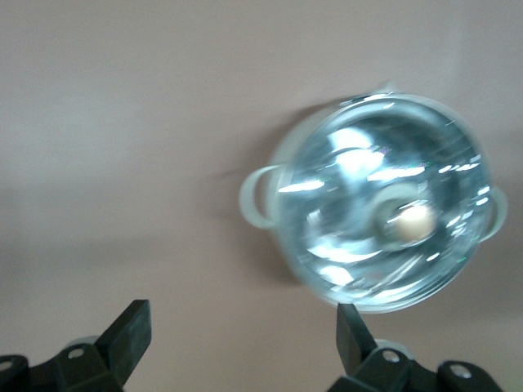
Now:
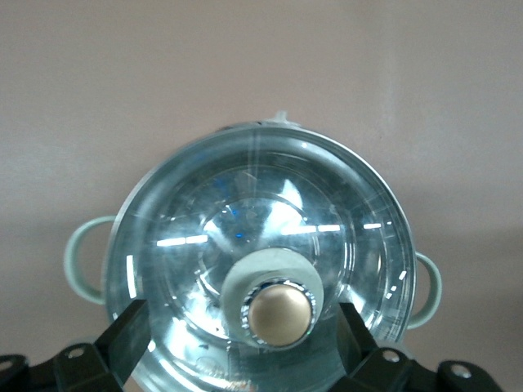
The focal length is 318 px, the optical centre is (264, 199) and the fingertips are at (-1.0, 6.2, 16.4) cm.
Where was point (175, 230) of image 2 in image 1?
[327, 174]
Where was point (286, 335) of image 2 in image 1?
[420, 233]
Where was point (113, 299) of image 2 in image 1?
[288, 221]
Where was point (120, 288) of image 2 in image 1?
[292, 213]
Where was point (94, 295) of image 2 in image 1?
[265, 220]
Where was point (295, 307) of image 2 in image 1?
[425, 218]
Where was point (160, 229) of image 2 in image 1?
[316, 174]
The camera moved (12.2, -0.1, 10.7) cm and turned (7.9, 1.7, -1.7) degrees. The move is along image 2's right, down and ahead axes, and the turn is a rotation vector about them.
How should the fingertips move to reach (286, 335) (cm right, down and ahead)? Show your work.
Same point in image 1: (420, 233)
Lens distortion: small
With the camera's turn undone = (420, 233) rotated by (-7.9, -1.7, 1.7) degrees = (411, 282)
Parallax in x = 411 - 286 = 125 px
Pixels from centre = 411 - 264 = 147 px
Depth = (focal length * move right - pixels from centre * move ahead) / parallax = (318 * 12.2 - 147 * 10.7) / 125 = (3879.6 - 1572.9) / 125 = 2306.7 / 125 = 18.5 cm
Right of the camera = (x - centre x) * depth / focal length = (286 - 264) * 18.5 / 318 = 1.3 cm
Down from the camera = (y - centre y) * depth / focal length = (335 - 199) * 18.5 / 318 = 7.9 cm
From the fingertips = (right, down, depth) - fingertips = (1.3, 7.9, 18.5) - (-1.0, 6.2, 16.4) = (2.3, 1.7, 2.1) cm
Between the fingers? no
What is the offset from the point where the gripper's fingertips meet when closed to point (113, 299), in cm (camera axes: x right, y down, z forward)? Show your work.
Same point in image 1: (288, 221)
Lens distortion: small
With the camera's turn undone = (288, 221) rotated by (-7.9, -1.7, 1.7) degrees = (278, 266)
Parallax in x = 278 - 113 = 165 px
Pixels from centre = 278 - 264 = 14 px
Depth = (focal length * move right - pixels from centre * move ahead) / parallax = (318 * 12.2 - 14 * 10.7) / 165 = (3879.6 - 149.8) / 165 = 3729.8 / 165 = 22.6 cm
Right of the camera = (x - centre x) * depth / focal length = (113 - 264) * 22.6 / 318 = -10.7 cm
Down from the camera = (y - centre y) * depth / focal length = (299 - 199) * 22.6 / 318 = 7.1 cm
From the fingertips = (right, down, depth) - fingertips = (-10.7, 7.1, 22.6) - (-1.0, 6.2, 16.4) = (-9.7, 0.9, 6.2) cm
Between the fingers? no
